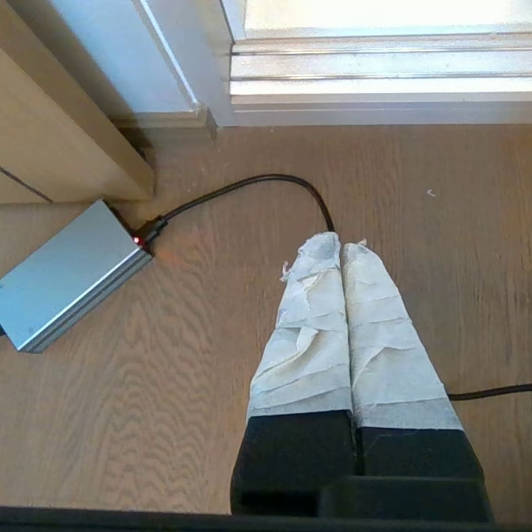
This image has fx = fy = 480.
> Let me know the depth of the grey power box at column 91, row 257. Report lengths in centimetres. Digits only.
67.8
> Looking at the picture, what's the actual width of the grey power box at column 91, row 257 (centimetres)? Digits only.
11.4
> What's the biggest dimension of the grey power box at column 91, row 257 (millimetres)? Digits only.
220
